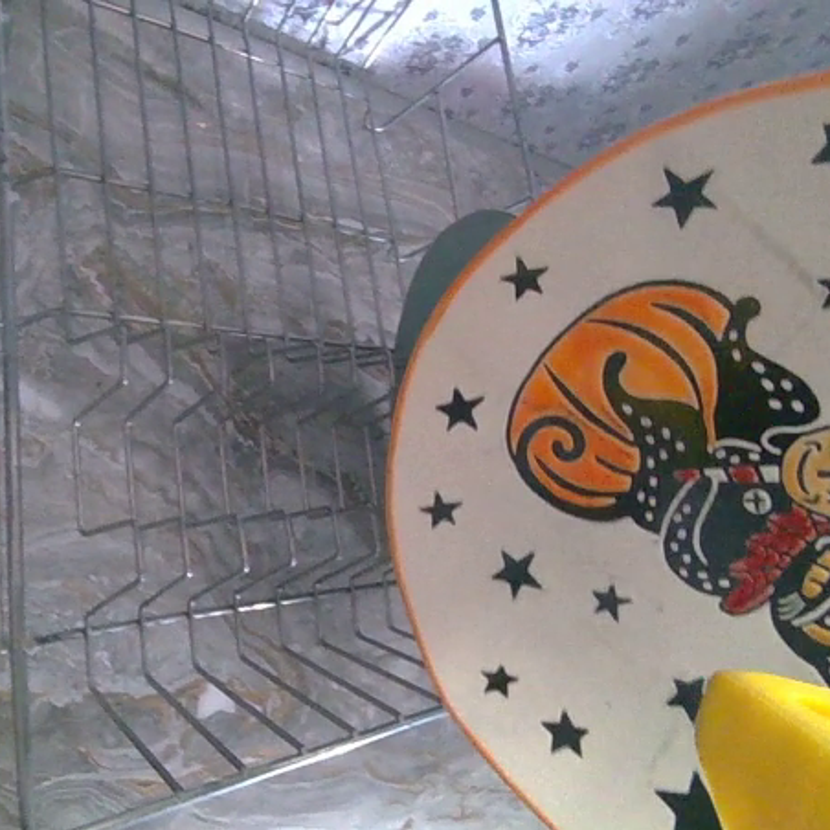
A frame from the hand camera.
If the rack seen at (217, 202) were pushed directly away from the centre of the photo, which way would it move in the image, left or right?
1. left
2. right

1

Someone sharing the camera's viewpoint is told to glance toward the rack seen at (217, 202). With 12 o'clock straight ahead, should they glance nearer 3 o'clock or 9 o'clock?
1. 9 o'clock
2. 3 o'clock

1

